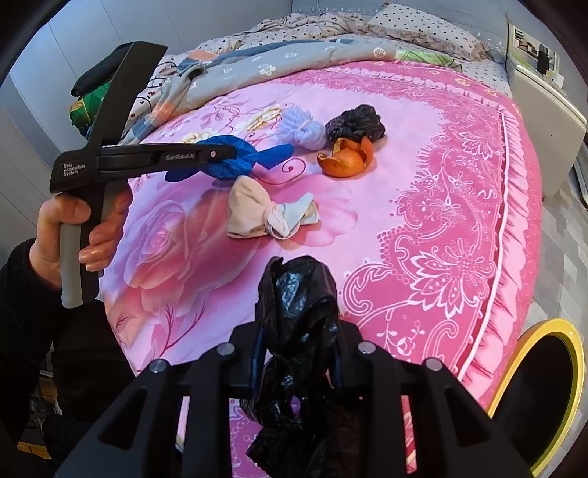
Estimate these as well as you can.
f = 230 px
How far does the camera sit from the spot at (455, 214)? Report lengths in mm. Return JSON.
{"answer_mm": 183}
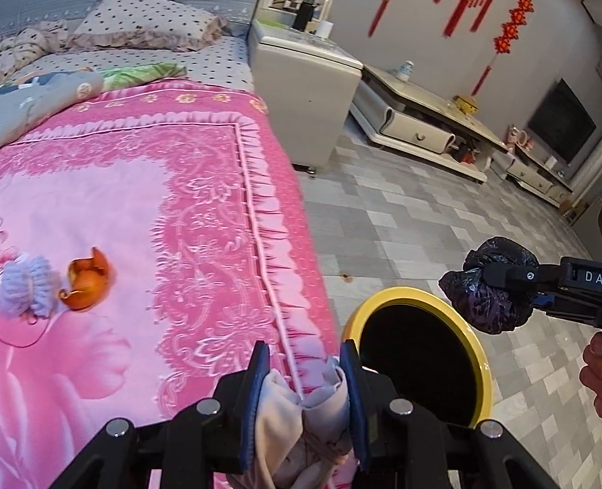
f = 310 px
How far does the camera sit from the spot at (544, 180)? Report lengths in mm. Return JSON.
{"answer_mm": 3020}
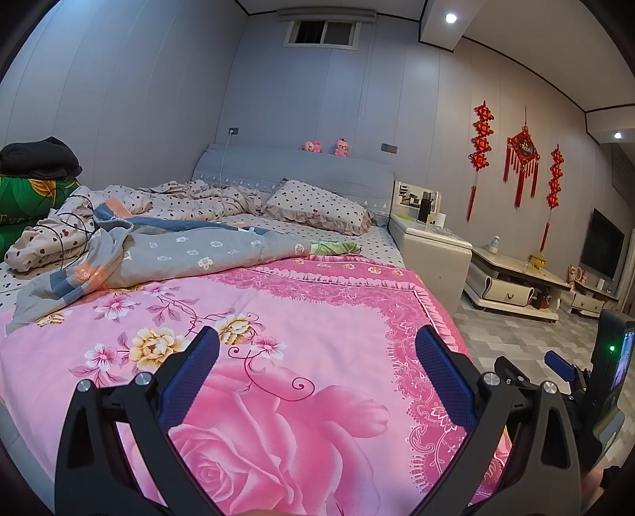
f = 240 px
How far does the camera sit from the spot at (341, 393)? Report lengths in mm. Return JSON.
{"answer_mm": 308}
